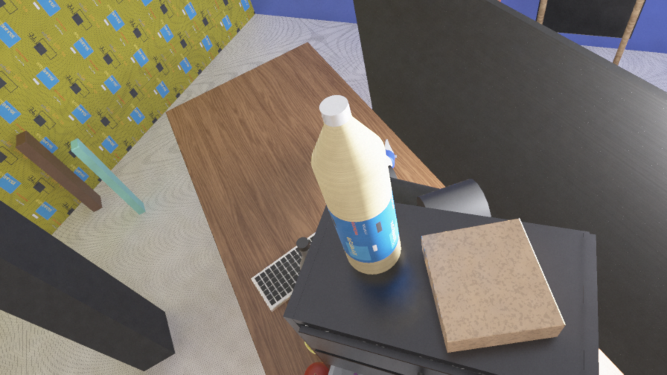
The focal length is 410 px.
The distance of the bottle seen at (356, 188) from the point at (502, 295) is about 246 mm.
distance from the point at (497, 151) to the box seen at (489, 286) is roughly 1050 mm
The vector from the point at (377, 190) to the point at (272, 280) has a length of 849 mm.
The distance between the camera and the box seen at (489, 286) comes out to 546 mm.
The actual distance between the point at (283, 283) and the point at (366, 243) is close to 733 mm.
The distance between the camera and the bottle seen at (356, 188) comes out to 465 mm.
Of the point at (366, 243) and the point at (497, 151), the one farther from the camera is the point at (497, 151).
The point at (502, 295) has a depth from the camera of 536 mm.
